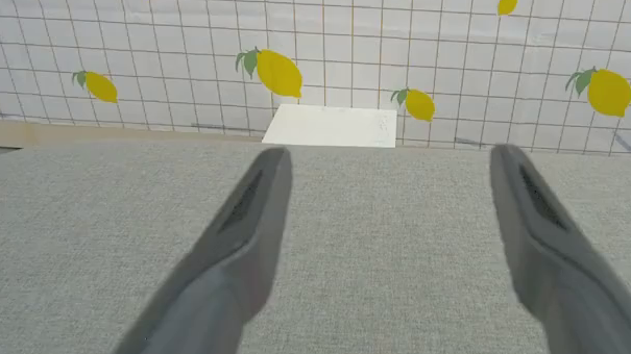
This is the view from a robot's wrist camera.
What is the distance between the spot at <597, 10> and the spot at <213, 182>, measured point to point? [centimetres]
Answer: approx 69.7 cm
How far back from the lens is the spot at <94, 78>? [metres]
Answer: Maybe 0.958 m.
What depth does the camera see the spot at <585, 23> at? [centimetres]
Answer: 76.5 cm or so.
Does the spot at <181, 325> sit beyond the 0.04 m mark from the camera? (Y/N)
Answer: Y
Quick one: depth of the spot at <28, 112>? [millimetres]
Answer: It's roughly 1024 mm from the lens.
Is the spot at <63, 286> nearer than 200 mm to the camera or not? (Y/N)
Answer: N
